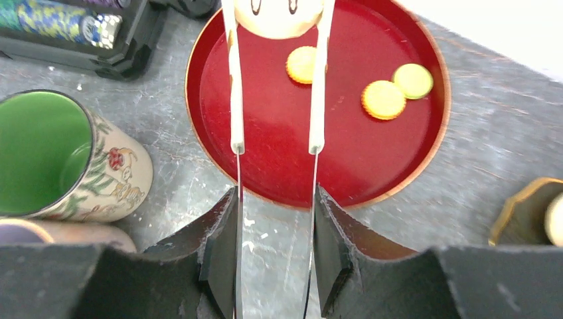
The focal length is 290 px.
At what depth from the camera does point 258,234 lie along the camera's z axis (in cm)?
30.9

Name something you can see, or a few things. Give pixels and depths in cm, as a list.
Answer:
- pale cake (279, 16): 17.7 cm
- tray (279, 173): 32.3 cm

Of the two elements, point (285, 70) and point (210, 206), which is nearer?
point (210, 206)

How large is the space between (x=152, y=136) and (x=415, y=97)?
0.315 m

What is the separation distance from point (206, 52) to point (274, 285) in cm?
28.3

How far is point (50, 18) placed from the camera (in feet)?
0.990

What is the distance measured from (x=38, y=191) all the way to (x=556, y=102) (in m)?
0.590

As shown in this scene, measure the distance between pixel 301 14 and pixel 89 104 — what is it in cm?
29.7

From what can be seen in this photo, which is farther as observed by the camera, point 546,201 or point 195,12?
point 195,12

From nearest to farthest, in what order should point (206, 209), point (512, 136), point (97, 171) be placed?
point (97, 171), point (206, 209), point (512, 136)

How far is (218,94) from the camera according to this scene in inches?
13.67

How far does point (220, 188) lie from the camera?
32.1cm

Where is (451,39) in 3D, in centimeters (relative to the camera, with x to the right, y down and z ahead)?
(22.7, -15.9, 37.5)

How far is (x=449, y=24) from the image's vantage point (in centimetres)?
38.4

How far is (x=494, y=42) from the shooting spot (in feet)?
1.229

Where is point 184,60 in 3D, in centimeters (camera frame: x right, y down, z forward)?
(-12.0, -12.6, 36.2)

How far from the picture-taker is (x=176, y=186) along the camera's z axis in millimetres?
321

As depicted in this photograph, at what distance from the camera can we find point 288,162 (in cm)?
32.7
